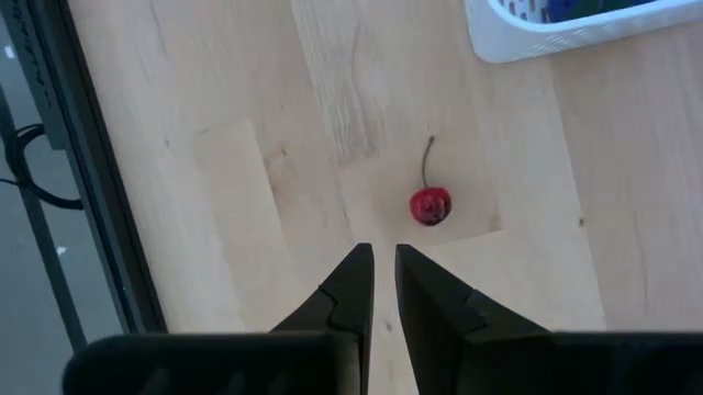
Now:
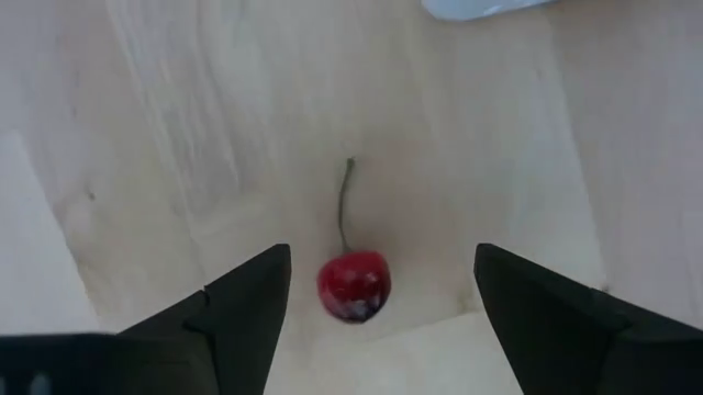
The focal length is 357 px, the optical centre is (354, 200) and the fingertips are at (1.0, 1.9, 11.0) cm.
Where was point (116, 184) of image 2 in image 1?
[299, 147]
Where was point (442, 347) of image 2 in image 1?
[479, 250]
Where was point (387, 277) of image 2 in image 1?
[449, 201]
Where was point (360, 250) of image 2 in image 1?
[433, 189]
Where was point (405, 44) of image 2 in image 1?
[465, 75]
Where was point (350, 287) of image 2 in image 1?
[428, 205]
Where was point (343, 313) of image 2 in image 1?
[422, 218]
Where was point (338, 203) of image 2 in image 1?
[423, 160]
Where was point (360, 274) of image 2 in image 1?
[434, 199]
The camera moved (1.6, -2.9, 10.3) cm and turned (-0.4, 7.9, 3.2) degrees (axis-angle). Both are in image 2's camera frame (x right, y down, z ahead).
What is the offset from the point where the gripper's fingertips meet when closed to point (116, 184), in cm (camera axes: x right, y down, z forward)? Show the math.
In image 1: (299, 147)
Lens distortion: small
Without the rotation = (299, 147) rotated by (0.4, -7.9, -3.2) degrees = (244, 147)
Parallax in x = 244 − 116 = 128 px
Pixels from centre = 244 − 354 = -110 px
Depth = (focal length × move right − pixels from centre × move ahead) ÷ parallax = (357 × 1.6 − (-110) × 10.3) ÷ 128 = (571.2 − (-1133)) ÷ 128 = 1704.2 ÷ 128 = 13.3 cm
Right of the camera = (x − centre x) × depth ÷ focal length = (116 − 354) × 13.3 ÷ 357 = -8.9 cm
Down from the camera = (y − centre y) × depth ÷ focal length = (184 − 200) × 13.3 ÷ 357 = -0.6 cm
From the fingertips = (right, down, depth) − fingertips = (-8.9, -0.6, 13.3) − (1.0, 1.9, 11.0) = (-9.9, -2.5, 2.3) cm
Between the fingers? no
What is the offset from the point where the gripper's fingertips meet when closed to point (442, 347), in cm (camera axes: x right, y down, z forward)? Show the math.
In image 1: (479, 250)
Lens distortion: small
Without the rotation = (479, 250) rotated by (0.4, -7.9, -3.2) degrees = (428, 240)
Parallax in y = 240 − 347 = -107 px
Pixels from centre = 240 − 200 = 40 px
Depth = (focal length × move down − pixels from centre × move ahead) ÷ parallax = (357 × (-2.9) − 40 × 10.3) ÷ (-107) = (-1035.3 − 412) ÷ (-107) = -1447.3 ÷ (-107) = 13.5 cm
Right of the camera = (x − centre x) × depth ÷ focal length = (442 − 354) × 13.5 ÷ 357 = 3.3 cm
Down from the camera = (y − centre y) × depth ÷ focal length = (347 − 200) × 13.5 ÷ 357 = 5.6 cm
From the fingertips = (right, down, depth) − fingertips = (3.3, 5.6, 13.5) − (1.0, 1.9, 11.0) = (2.3, 3.7, 2.5) cm
Between the fingers? no
